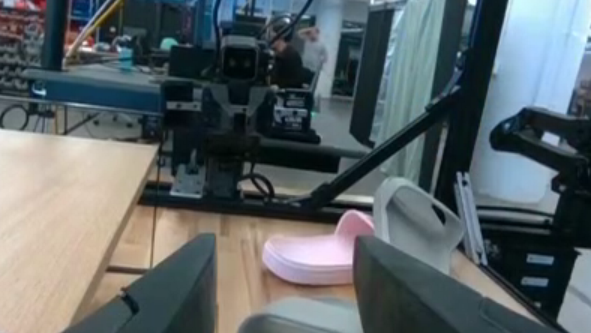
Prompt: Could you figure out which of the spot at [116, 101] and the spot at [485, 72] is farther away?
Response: The spot at [116, 101].

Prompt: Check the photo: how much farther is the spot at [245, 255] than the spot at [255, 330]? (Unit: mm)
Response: Roughly 102 millimeters.

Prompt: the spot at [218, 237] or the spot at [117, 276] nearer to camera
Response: The spot at [117, 276].

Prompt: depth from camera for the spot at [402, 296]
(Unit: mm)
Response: Roughly 81 millimeters.

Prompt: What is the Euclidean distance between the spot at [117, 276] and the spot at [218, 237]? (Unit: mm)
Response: Roughly 119 millimeters.

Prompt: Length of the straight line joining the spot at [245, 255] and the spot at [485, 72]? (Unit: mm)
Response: Roughly 370 millimeters.

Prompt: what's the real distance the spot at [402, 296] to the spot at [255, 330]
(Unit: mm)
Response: Roughly 309 millimeters.

